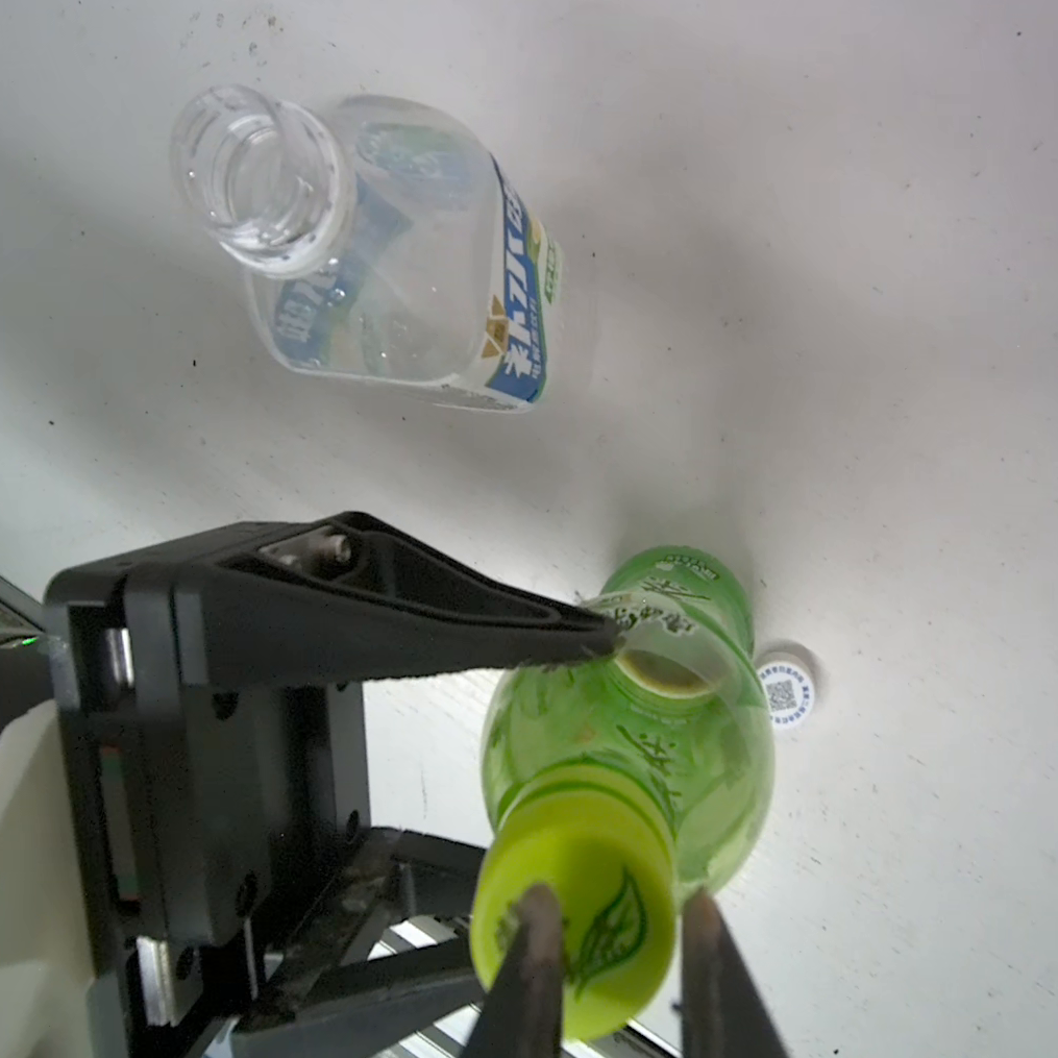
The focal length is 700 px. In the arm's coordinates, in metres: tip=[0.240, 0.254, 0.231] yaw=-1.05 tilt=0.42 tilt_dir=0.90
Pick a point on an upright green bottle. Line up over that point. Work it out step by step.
Upright green bottle: at (720, 769)
Spot straight below the gripper: (615, 935)
Gap right in the picture ~ 0.013 m
Gap up in the picture ~ 0.002 m
Picture right, in the arm's axes = (cos(yaw), sin(yaw)) = (cos(-1.05), sin(-1.05)) = (0.498, -0.867)
Picture up, in the arm's axes = (-sin(yaw), cos(yaw)) = (0.867, 0.498)
Move = gap right * picture right + gap up * picture up = 0.013 * (0.498, -0.867) + 0.002 * (0.867, 0.498) = (0.008, -0.010) m
New position = tip + move = (0.240, 0.254) + (0.008, -0.010) = (0.248, 0.244) m
Length of the move = sqrt(0.008**2 + (-0.010)**2) = 0.013 m
Already lined up (within 0.02 m)? 0.013 < 0.02, so yes
